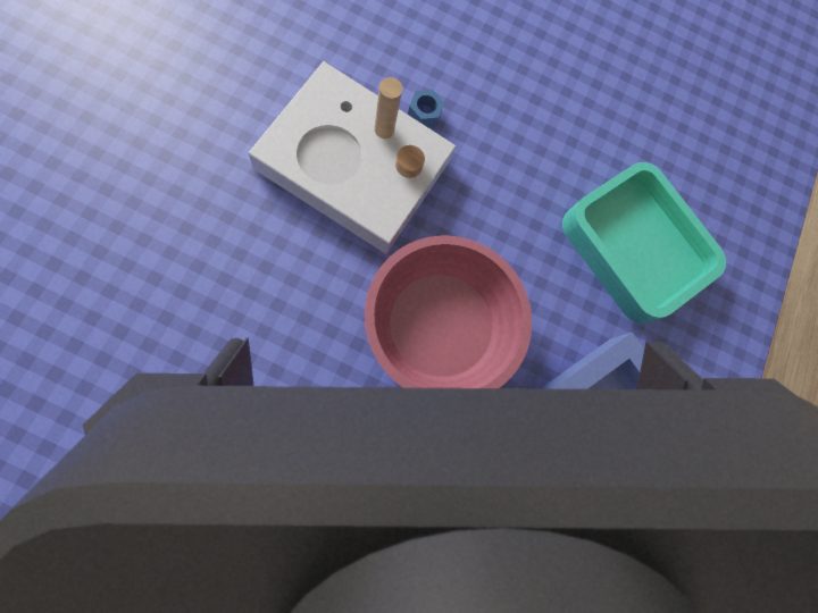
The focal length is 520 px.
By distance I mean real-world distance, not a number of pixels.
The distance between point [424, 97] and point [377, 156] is 1.9 inches.
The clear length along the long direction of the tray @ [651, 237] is 2.4 inches.
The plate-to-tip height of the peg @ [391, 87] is 1.3 inches.
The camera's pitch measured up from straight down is 15°.
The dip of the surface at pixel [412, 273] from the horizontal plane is 56°.
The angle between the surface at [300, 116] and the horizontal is 0°.
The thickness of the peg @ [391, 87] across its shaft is 0.4 inches.
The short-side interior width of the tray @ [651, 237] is 1.9 inches.
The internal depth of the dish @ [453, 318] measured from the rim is 0.7 inches.
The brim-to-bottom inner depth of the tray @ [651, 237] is 0.4 inches.
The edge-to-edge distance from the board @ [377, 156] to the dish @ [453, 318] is 0.3 inches.
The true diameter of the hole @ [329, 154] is 1.2 inches.
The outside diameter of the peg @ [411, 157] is 0.5 inches.
